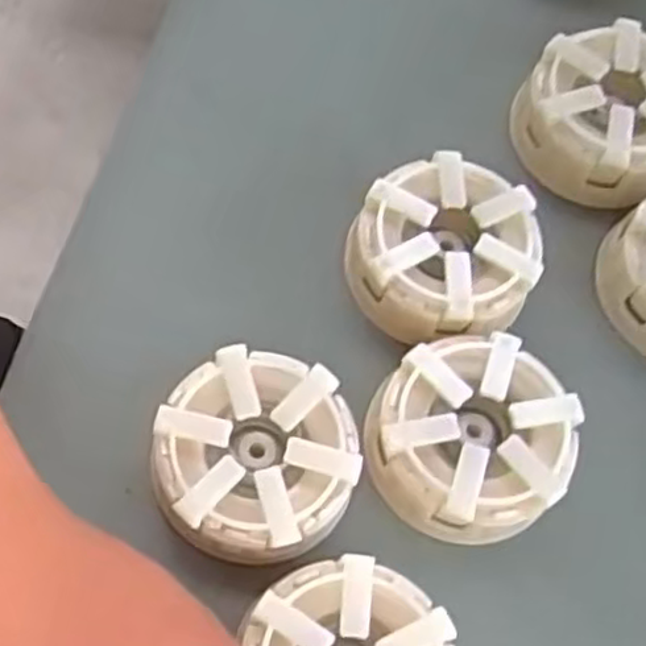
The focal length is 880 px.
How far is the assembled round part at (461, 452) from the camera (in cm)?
27.5
